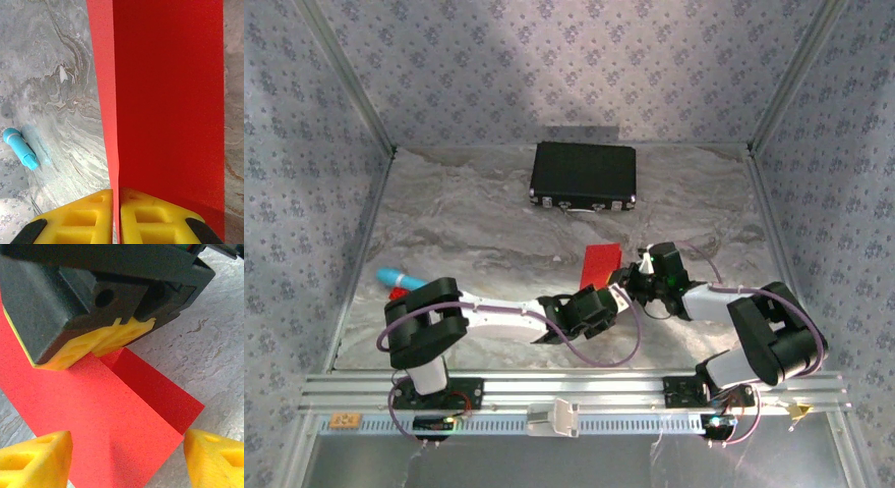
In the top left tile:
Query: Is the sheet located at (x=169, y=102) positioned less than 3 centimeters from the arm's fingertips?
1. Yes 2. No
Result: 2. No
